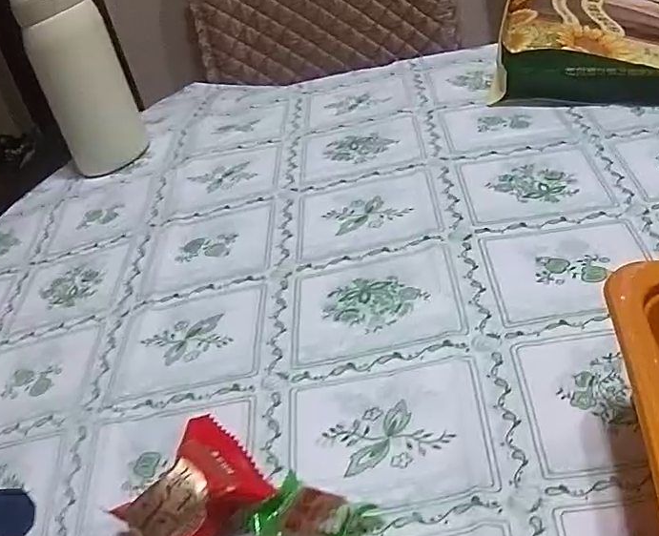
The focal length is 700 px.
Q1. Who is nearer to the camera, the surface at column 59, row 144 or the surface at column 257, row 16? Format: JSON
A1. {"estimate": "surface at column 257, row 16"}

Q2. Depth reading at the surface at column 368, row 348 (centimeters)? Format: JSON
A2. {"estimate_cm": 32.8}

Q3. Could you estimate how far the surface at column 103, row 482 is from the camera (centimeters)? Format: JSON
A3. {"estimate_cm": 30.2}

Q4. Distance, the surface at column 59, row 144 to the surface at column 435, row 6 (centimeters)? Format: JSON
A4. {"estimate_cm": 222.7}

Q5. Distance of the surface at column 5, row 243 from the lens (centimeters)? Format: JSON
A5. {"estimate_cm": 53.8}

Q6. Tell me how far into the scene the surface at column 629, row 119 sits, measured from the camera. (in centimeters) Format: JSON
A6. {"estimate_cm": 45.3}

